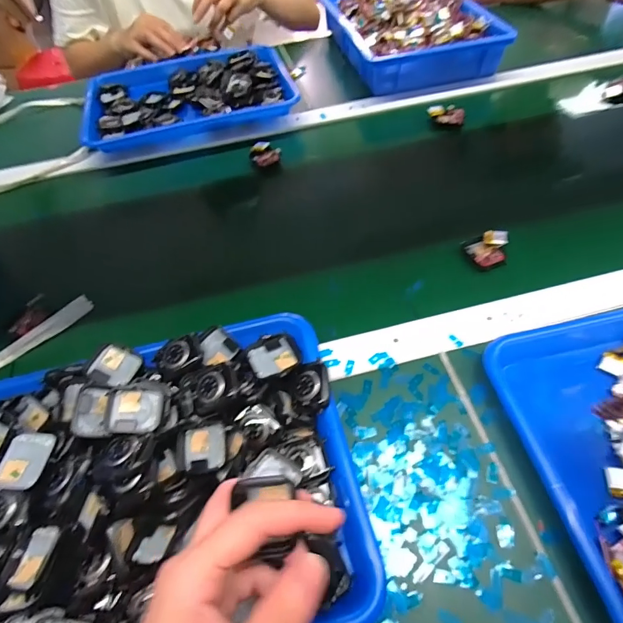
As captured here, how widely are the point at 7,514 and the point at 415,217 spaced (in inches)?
30.33

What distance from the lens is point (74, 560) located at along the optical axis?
0.29m

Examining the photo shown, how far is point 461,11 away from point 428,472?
79.2 cm

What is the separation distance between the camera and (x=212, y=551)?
0.18m

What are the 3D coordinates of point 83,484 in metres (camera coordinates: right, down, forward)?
(-0.164, 0.125, 0.290)

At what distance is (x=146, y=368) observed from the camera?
14.13 inches

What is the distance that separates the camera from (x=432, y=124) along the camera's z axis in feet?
2.03

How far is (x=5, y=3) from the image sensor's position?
136.1 centimetres

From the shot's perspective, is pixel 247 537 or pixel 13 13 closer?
pixel 247 537

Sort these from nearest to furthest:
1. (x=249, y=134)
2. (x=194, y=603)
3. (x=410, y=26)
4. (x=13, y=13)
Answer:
(x=194, y=603)
(x=249, y=134)
(x=410, y=26)
(x=13, y=13)

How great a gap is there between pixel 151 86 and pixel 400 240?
539mm

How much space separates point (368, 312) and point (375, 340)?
18.2cm

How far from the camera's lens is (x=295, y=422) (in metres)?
0.34

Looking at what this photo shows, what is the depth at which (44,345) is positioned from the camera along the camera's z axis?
0.43m

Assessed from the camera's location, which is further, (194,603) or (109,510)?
(109,510)

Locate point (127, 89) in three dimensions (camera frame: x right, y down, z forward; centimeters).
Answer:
(-30.5, -37.0, 66.9)

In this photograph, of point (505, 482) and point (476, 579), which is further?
point (505, 482)

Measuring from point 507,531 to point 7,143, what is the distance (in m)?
0.90

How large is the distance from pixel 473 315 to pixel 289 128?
428mm

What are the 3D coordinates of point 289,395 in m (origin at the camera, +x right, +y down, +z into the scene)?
(-0.019, 0.073, 0.350)

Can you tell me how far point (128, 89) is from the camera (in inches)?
26.40

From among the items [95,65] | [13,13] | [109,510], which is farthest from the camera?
[13,13]

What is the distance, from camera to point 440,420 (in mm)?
349
